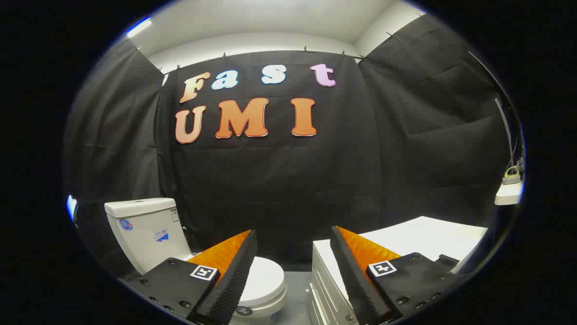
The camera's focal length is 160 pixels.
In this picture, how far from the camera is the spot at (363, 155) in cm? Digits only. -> 108.4
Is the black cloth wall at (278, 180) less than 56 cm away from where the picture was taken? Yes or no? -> no
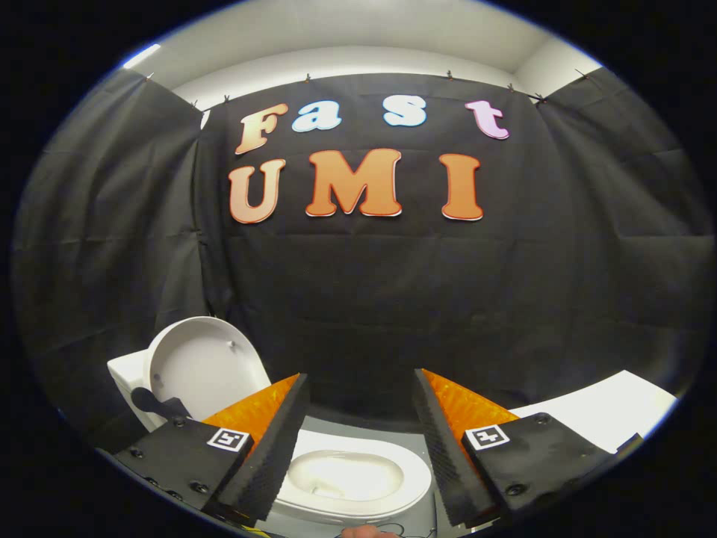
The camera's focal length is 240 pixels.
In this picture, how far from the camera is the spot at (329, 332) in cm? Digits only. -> 110.3
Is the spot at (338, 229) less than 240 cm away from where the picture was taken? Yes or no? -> yes
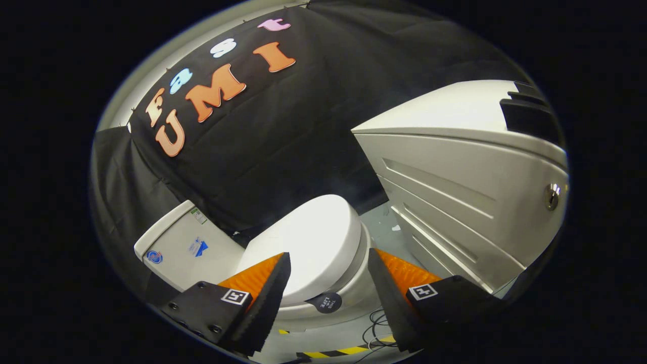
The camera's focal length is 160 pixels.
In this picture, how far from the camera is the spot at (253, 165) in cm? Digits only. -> 103.8
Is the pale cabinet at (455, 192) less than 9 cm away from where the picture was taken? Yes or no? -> no
